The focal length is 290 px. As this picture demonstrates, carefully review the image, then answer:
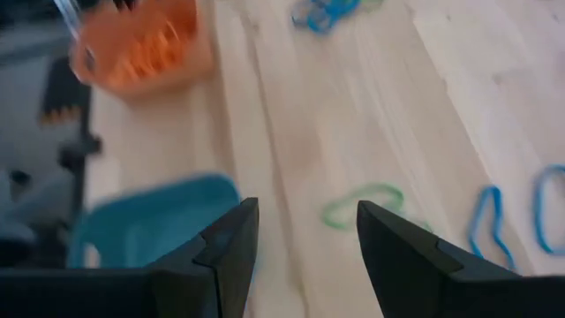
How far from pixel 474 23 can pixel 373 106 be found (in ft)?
0.50

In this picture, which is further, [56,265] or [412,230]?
[56,265]

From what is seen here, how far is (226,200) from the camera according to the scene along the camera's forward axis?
286 millimetres

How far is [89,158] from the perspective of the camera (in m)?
0.35

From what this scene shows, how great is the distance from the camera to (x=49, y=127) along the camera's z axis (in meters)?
1.46

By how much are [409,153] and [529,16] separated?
0.680 ft

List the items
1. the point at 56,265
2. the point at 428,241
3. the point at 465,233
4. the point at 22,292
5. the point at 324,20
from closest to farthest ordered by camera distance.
the point at 22,292, the point at 428,241, the point at 465,233, the point at 56,265, the point at 324,20

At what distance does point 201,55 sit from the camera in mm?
328

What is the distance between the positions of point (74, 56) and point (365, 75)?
0.33 m

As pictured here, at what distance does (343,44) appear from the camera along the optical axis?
338 millimetres

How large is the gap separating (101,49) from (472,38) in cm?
44.3

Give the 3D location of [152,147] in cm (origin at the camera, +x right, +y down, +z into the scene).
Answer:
(-15.5, -1.5, 33.8)

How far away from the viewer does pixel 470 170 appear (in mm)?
262

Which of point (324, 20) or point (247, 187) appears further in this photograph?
point (324, 20)

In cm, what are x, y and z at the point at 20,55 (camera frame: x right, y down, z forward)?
(-159.2, -64.0, 171.6)

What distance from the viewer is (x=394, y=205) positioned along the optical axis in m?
0.27

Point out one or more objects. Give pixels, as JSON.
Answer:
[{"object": "green band", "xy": [385, 187]}]

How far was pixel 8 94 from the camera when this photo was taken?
161.0 centimetres
